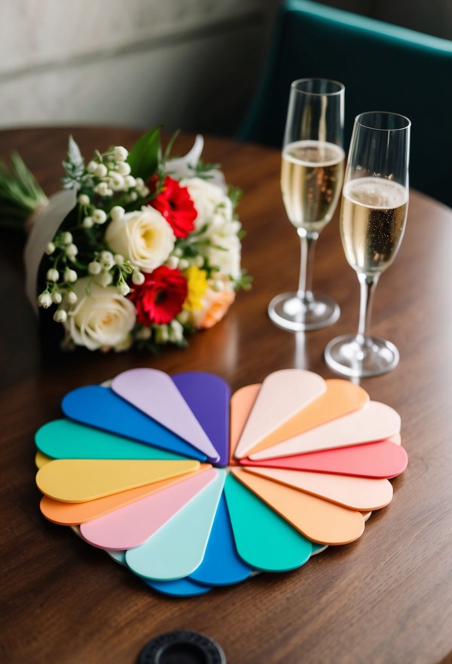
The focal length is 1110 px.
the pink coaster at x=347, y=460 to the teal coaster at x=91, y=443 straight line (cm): 19
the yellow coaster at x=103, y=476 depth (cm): 81
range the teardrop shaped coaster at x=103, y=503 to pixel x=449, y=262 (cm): 47
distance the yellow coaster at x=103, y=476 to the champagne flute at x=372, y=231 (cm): 28
